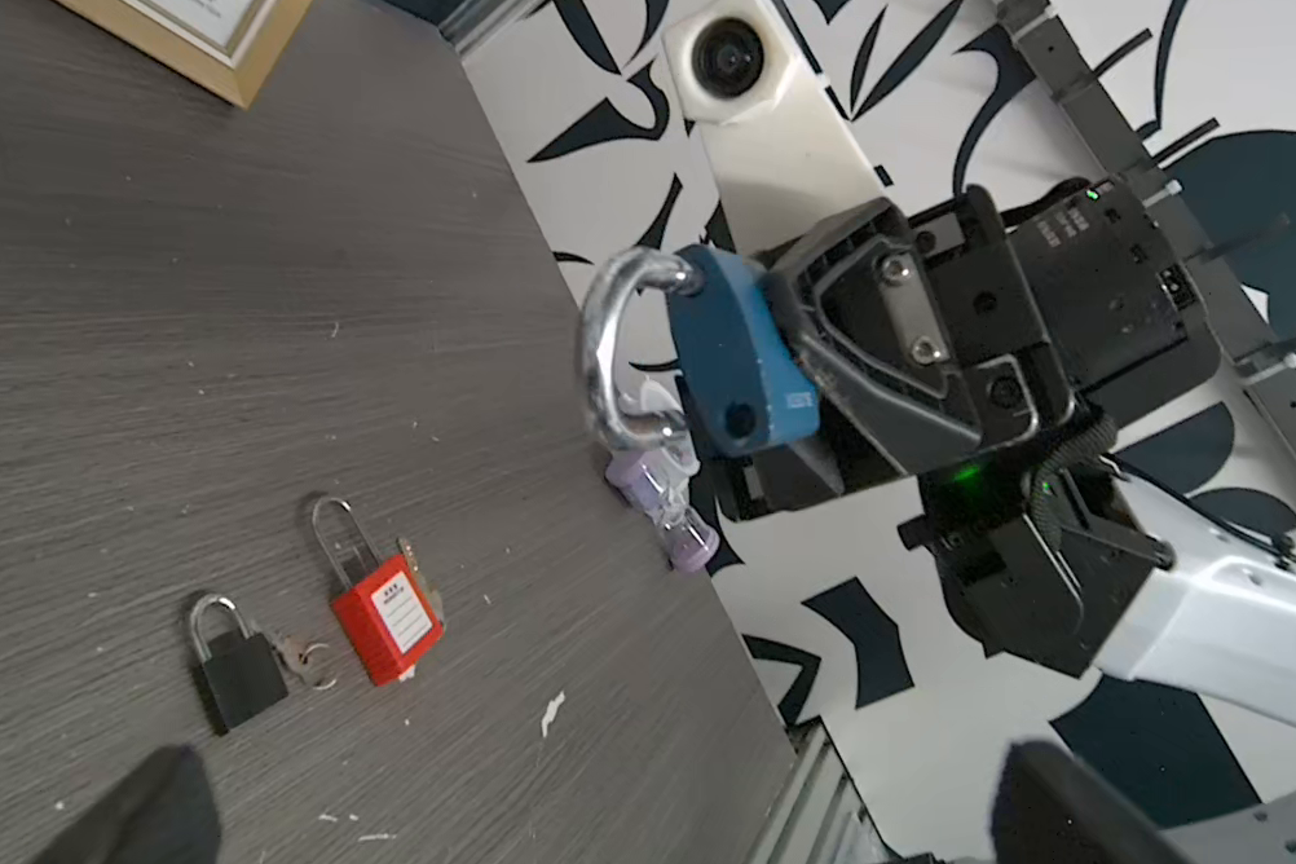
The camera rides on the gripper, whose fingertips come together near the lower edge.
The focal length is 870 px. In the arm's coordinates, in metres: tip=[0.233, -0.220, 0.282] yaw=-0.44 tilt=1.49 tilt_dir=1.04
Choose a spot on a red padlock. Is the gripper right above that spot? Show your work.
Red padlock: pixel (389, 620)
Going straight down, the gripper lands: below the picture
Offset right in the picture ≈ 0.130 m
Offset up in the picture ≈ 0.218 m
Picture right, in the arm's axes = (cos(yaw), sin(yaw)) = (cos(-0.44), sin(-0.44)) = (0.905, -0.426)
Picture up, in the arm's axes = (-sin(yaw), cos(yaw)) = (0.426, 0.905)
Move = offset right * picture right + offset up * picture up = 0.130 * (0.905, -0.426) + 0.218 * (0.426, 0.905) = (0.211, 0.142) m
Goal = tip + move = (0.233, -0.220) + (0.211, 0.142) = (0.444, -0.078) m
Distance to move = sqrt(0.211^2 + 0.142^2) = 0.254 m
Lined up (within 0.02 m)? 0.254 >= 0.02, so no
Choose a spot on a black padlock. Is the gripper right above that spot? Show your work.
Black padlock: pixel (243, 679)
Going straight down, the gripper lands: below the picture
Offset right in the picture ≈ 0.075 m
Offset up in the picture ≈ 0.166 m
Picture right, in the arm's axes = (cos(yaw), sin(yaw)) = (cos(-0.44), sin(-0.44)) = (0.905, -0.426)
Picture up, in the arm's axes = (-sin(yaw), cos(yaw)) = (0.426, 0.905)
Move = offset right * picture right + offset up * picture up = 0.075 * (0.905, -0.426) + 0.166 * (0.426, 0.905) = (0.139, 0.118) m
Goal = tip + move = (0.233, -0.220) + (0.139, 0.118) = (0.372, -0.102) m
Distance to move = sqrt(0.139^2 + 0.118^2) = 0.182 m
Lined up (within 0.02 m)? 0.182 >= 0.02, so no
